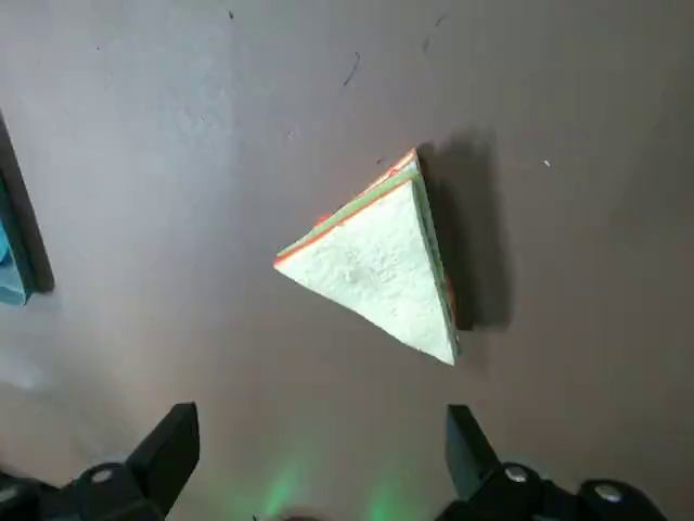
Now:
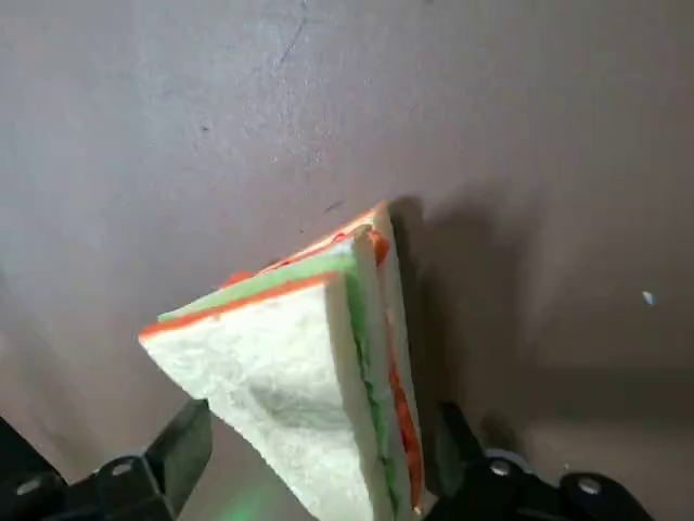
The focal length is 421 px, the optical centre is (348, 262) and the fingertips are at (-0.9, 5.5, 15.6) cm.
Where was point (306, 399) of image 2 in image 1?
[402, 252]
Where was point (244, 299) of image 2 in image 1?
[361, 207]
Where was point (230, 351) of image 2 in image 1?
[351, 242]
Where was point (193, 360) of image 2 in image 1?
[322, 261]
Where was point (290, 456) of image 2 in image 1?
[388, 304]
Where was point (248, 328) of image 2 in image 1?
[364, 222]
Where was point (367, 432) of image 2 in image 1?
[434, 266]
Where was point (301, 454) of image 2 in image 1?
[396, 297]
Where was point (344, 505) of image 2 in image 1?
[425, 320]
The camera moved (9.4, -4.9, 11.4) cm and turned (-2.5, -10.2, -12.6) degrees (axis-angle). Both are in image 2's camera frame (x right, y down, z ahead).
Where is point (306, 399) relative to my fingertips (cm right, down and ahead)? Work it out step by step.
Same point in image 1: (402, 252)
Lens distortion: small
Corrected for the turn = (402, 252) rotated by (2.5, 10.2, 12.6) degrees = (483, 254)
Disparity in x = 483 - 306 = 177 px
Pixels from centre = 483 - 348 = 135 px
Depth = (focal length * move right - pixels from centre * move ahead) / disparity = (421 * 9.4 - 135 * 11.4) / 177 = (3957.4 - 1539) / 177 = 2418.4 / 177 = 13.7 cm
Right of the camera = (x - centre x) * depth / focal length = (306 - 348) * 13.7 / 421 = -1.4 cm
Down from the camera = (y - centre y) * depth / focal length = (399 - 262) * 13.7 / 421 = 4.5 cm
Offset = (right, down, depth) - fingertips = (-1.4, 4.5, 13.7) - (-0.9, 5.5, 15.6) = (-0.5, -1.0, -1.9) cm
Would the fingertips close on that exact spot? maybe
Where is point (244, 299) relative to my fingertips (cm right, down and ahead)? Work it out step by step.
Same point in image 1: (361, 207)
Lens distortion: small
Corrected for the turn = (361, 207) rotated by (2.5, 10.2, 12.6) degrees = (451, 199)
Disparity in x = 451 - 244 = 207 px
Pixels from centre = 451 - 348 = 103 px
Depth = (focal length * move right - pixels from centre * move ahead) / disparity = (421 * 9.4 - 103 * 11.4) / 207 = (3957.4 - 1174.2) / 207 = 2783.2 / 207 = 13.4 cm
Right of the camera = (x - centre x) * depth / focal length = (244 - 348) * 13.4 / 421 = -3.3 cm
Down from the camera = (y - centre y) * depth / focal length = (299 - 262) * 13.4 / 421 = 1.2 cm
Offset = (right, down, depth) - fingertips = (-3.3, 1.2, 13.4) - (-0.9, 5.5, 15.6) = (-2.4, -4.3, -2.2) cm
Would the fingertips close on that exact spot? no
